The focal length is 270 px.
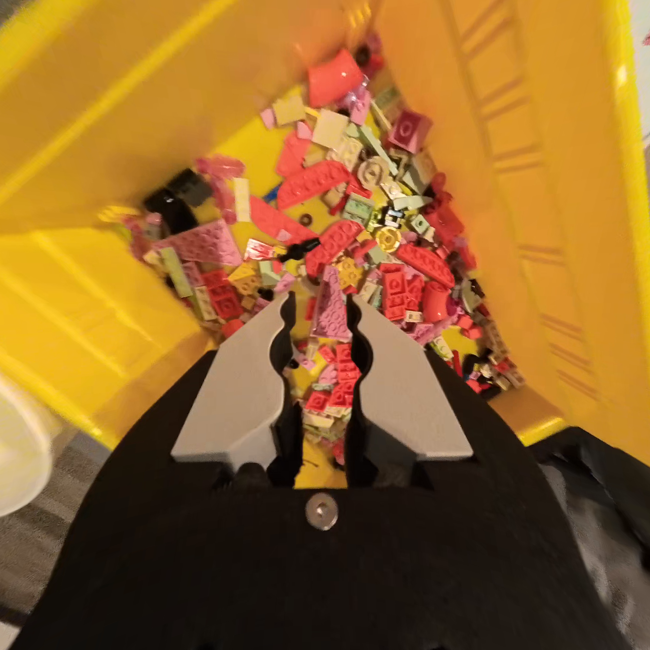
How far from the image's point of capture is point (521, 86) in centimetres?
9.3

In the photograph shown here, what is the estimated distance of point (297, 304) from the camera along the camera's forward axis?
192 millimetres

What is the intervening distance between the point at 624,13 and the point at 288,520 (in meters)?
0.141

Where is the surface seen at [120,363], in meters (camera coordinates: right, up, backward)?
(-0.095, -0.018, -0.127)

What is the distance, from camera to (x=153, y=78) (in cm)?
8.8

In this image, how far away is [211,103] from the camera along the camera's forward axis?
11.7cm

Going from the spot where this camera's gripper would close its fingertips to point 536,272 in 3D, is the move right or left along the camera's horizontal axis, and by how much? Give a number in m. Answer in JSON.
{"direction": "right", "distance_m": 0.107}

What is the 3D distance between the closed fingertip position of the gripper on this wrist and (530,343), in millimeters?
141

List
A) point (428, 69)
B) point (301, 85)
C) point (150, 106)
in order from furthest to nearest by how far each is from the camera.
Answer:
1. point (301, 85)
2. point (428, 69)
3. point (150, 106)

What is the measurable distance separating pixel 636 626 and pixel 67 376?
0.434 m

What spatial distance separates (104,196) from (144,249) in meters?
0.040

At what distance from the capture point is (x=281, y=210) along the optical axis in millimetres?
168

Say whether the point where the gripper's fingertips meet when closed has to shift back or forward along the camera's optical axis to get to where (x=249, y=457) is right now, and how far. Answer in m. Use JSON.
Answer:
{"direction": "back", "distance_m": 0.087}

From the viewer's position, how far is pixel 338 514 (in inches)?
1.99

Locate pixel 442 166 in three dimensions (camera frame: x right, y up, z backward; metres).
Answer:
(0.065, 0.088, -0.151)

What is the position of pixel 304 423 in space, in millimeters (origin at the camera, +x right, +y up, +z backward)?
(-17, -81, -226)

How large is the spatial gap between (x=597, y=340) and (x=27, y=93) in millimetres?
227

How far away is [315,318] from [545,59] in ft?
0.489

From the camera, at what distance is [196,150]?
14.4 cm

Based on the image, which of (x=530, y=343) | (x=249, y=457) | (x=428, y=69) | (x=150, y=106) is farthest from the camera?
(x=530, y=343)

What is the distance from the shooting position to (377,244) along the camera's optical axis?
17.2 centimetres

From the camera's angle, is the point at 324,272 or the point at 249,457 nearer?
the point at 249,457

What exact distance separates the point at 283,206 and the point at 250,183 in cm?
2.3

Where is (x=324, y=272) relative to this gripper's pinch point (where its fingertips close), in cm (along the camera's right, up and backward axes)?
(0.0, 1.9, -2.6)

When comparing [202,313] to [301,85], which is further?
[202,313]

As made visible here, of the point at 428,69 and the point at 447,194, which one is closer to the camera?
the point at 428,69

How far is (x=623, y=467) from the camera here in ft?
0.903
